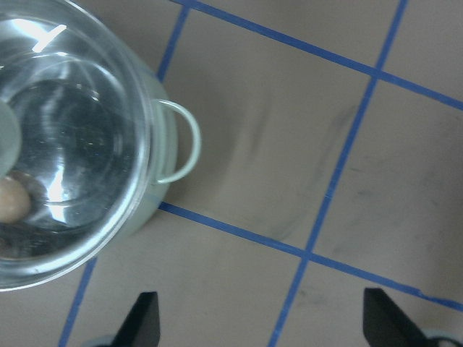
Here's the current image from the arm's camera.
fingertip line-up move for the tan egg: left 22.8 centimeters, up 1.6 centimeters
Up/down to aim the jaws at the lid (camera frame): up
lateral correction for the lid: left
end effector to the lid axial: 20.6 centimeters
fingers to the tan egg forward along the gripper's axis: 17.3 centimeters
